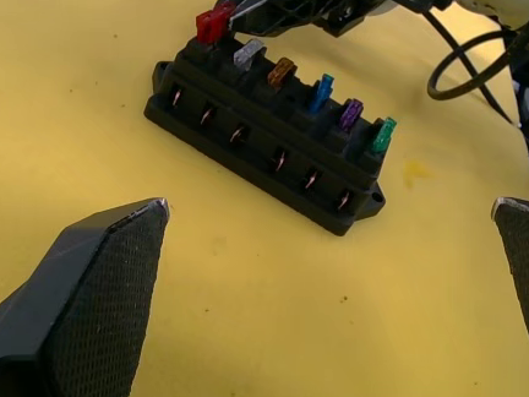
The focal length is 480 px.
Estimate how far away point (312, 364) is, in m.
0.154
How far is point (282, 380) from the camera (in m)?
0.146
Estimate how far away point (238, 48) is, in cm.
19.5
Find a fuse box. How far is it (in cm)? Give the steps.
Location: (266, 142)
Edges: (173, 58), (379, 184)
Size in the image = √((379 − 173)² + (184 − 58)²) = 241 px
Physical size ≈ 9.2 cm
Distance = focal length × physical size ÷ size in the image = 480 × 9.2 ÷ 241 = 18.3 cm
